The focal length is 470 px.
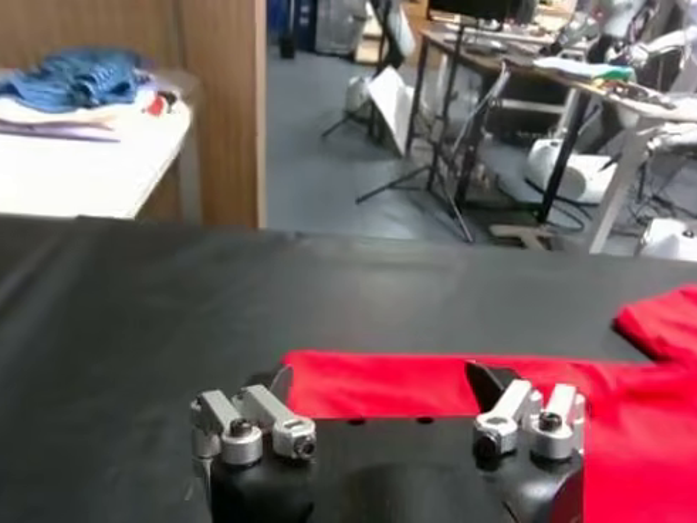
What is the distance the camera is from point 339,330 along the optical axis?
0.392 meters

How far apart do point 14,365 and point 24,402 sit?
0.038m

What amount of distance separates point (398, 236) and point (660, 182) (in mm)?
2163

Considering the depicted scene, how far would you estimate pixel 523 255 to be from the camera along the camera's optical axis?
53.2 centimetres

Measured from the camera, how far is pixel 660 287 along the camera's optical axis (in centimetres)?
50.8

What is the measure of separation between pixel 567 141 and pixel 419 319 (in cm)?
212.7

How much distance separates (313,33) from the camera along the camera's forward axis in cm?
578.1

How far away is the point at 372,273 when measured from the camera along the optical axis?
1.530 feet

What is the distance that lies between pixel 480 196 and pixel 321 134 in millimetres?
1238

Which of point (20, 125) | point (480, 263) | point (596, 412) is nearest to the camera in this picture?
point (596, 412)

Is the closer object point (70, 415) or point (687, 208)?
point (70, 415)

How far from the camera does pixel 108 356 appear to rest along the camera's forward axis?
341 millimetres

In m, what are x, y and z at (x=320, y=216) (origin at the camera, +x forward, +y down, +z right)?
(2.258, -0.215, -0.135)

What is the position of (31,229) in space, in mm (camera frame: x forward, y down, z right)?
(464, -31, -311)

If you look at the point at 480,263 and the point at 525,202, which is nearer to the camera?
the point at 480,263

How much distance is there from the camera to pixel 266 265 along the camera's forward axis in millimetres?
460

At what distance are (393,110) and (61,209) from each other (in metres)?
2.783

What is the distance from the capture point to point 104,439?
285 millimetres

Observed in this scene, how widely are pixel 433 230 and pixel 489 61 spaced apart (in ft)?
2.603

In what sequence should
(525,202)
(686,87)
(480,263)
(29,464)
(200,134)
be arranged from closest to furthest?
(29,464) → (480,263) → (200,134) → (686,87) → (525,202)

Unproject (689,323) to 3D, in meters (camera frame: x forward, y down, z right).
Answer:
(0.449, 0.061, 0.339)

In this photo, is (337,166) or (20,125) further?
(337,166)

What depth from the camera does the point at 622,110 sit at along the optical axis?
255.6 centimetres
